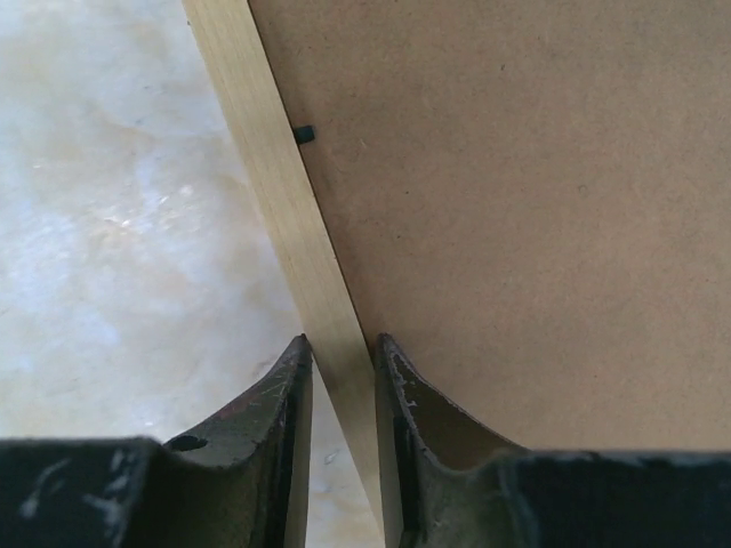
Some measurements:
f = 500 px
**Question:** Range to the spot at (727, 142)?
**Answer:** 0.165 metres from the camera.

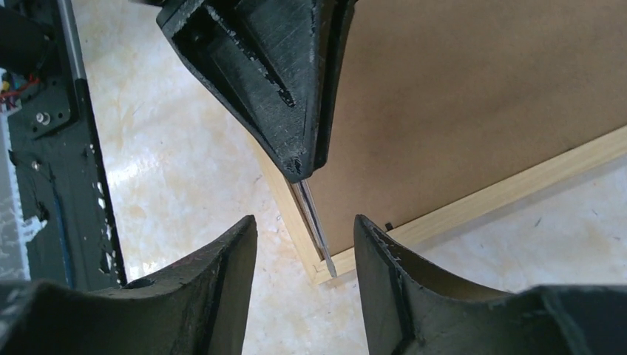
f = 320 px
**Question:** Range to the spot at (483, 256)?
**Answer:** 0.226 metres from the camera.

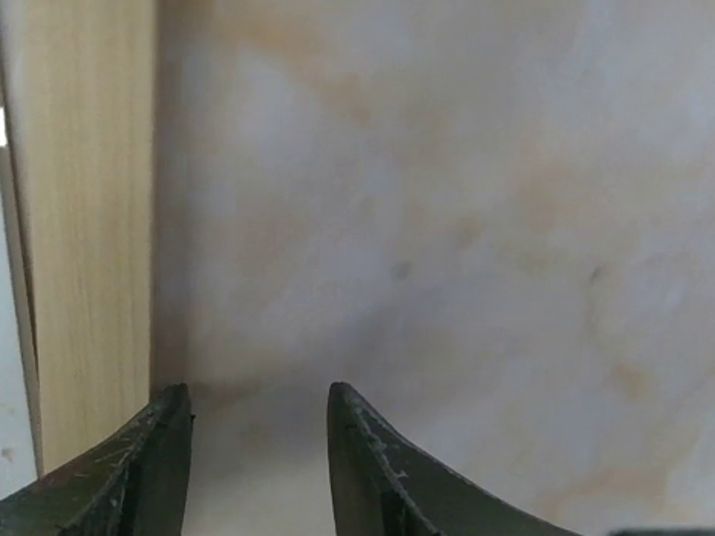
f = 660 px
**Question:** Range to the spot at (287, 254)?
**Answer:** 0.141 metres from the camera.

